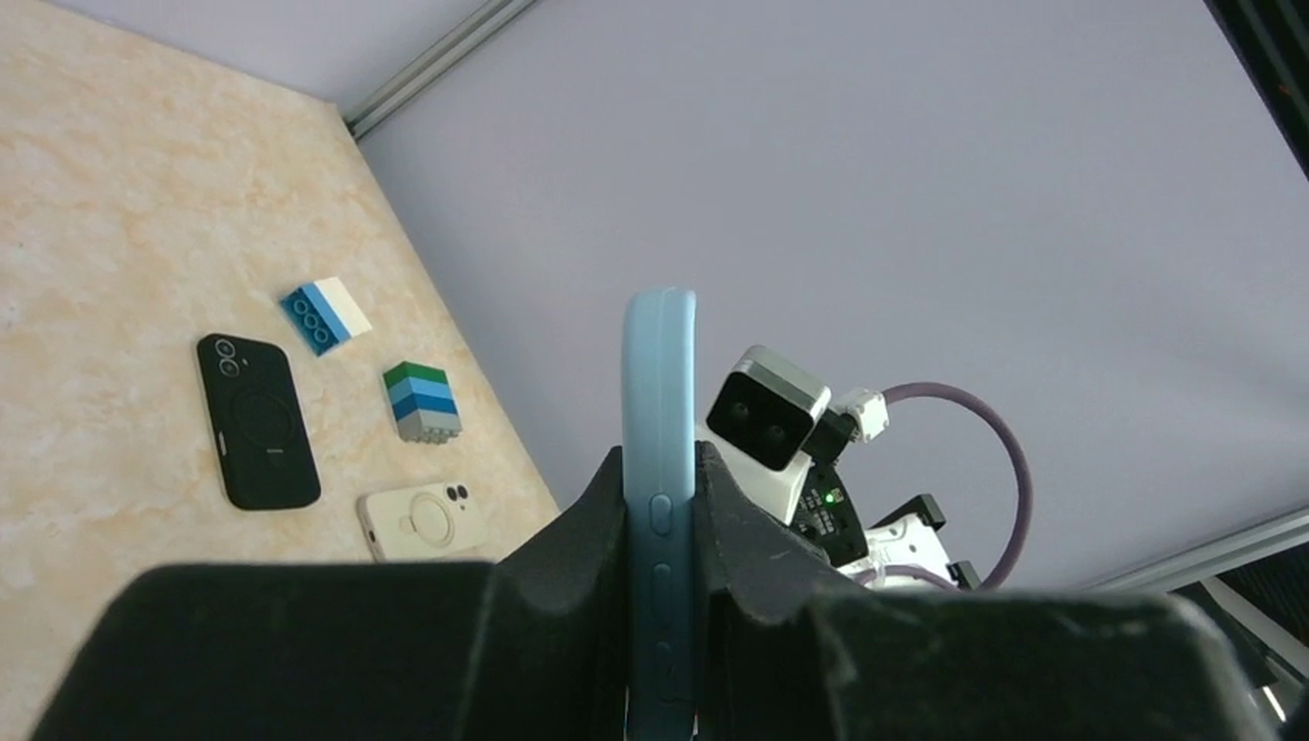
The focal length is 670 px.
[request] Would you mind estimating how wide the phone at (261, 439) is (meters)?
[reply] 0.07 meters
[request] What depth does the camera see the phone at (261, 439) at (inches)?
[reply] 21 inches
